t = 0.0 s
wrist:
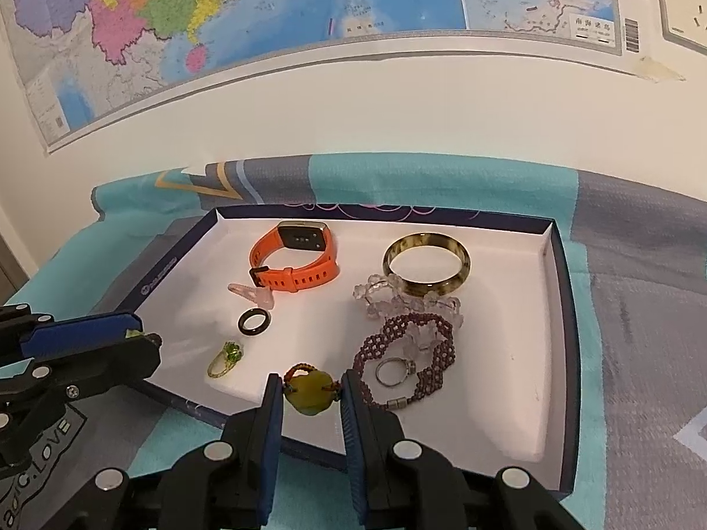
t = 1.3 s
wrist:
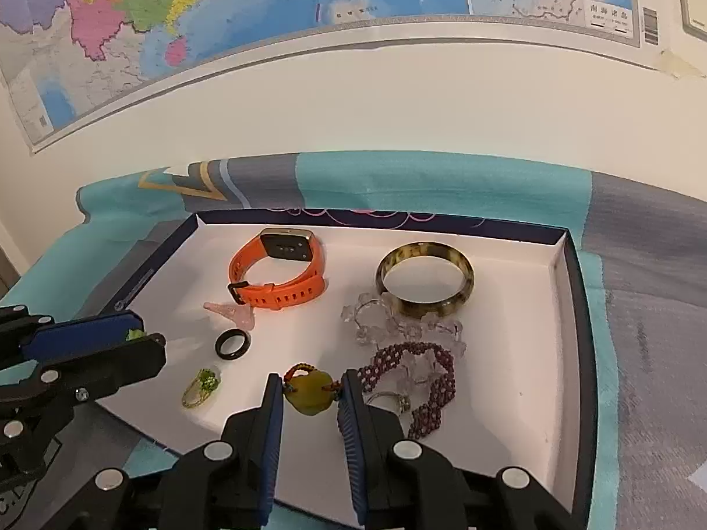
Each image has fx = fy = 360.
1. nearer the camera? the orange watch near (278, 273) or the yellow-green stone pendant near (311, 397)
yellow-green stone pendant
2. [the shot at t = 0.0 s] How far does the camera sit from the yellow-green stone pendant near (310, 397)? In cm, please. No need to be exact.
12
